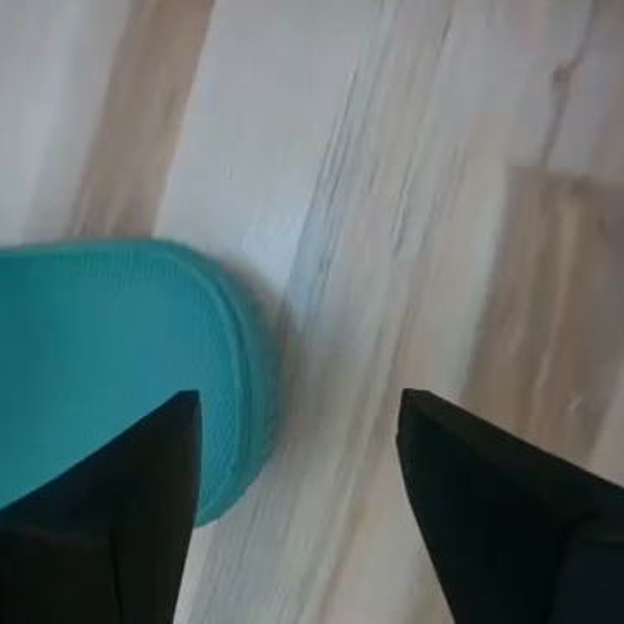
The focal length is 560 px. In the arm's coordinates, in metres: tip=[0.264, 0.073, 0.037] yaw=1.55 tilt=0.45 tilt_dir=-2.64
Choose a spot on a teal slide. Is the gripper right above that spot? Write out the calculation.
Teal slide: pixel (11, 349)
Spot straight below the gripper: (330, 391)
Gap right in the image ~ -0.097 m
Gap up in the image ~ 0.012 m
Image right, in the arm's axes = (cos(yaw), sin(yaw)) = (cos(1.55), sin(1.55)) = (0.021, 1.000)
Image up, in the arm's axes = (-sin(yaw), cos(yaw)) = (-1.000, 0.021)
Move = gap right * image right + gap up * image up = -0.097 * (0.021, 1.000) + 0.012 * (-1.000, 0.021) = (-0.014, -0.097) m
Target = tip + move = (0.264, 0.073) + (-0.014, -0.097) = (0.250, -0.024) m
Distance to move = sqrt((-0.014)**2 + (-0.097)**2) = 0.098 m
Lined up (within 0.02 m)? 0.098 >= 0.02, so no
